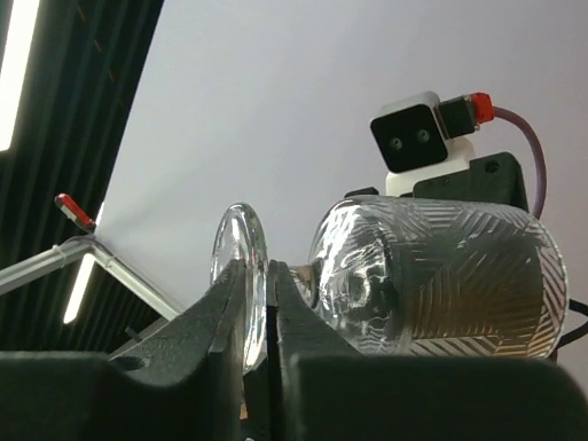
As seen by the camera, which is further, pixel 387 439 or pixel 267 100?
pixel 267 100

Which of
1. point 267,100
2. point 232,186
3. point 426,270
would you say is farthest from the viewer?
point 232,186

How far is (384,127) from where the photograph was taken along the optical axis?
0.31m

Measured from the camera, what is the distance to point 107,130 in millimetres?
2712

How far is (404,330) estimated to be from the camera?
0.600 feet

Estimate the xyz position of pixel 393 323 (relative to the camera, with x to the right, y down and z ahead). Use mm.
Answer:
(36, 37, 182)

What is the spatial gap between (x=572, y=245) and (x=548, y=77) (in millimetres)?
232

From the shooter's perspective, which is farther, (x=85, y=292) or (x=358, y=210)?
(x=85, y=292)

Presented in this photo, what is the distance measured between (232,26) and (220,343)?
78.6 cm

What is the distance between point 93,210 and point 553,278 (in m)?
3.16

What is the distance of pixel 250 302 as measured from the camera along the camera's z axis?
0.12 metres

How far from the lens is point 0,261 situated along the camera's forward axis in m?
2.58

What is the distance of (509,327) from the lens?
186mm

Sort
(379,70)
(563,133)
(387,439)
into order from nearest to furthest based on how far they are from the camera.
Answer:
(387,439) → (563,133) → (379,70)

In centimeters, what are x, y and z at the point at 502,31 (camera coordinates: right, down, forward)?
(27.2, -24.7, 64.2)

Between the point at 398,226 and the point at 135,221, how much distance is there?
900 millimetres

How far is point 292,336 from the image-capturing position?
0.09m

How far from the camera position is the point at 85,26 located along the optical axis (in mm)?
2193

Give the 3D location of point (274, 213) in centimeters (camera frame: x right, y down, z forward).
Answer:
(-3.5, -1.3, 86.8)

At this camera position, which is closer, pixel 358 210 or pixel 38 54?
pixel 358 210

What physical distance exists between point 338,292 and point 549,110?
58.8 cm

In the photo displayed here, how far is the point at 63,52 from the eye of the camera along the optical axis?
2161mm

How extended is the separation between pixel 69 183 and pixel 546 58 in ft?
8.54
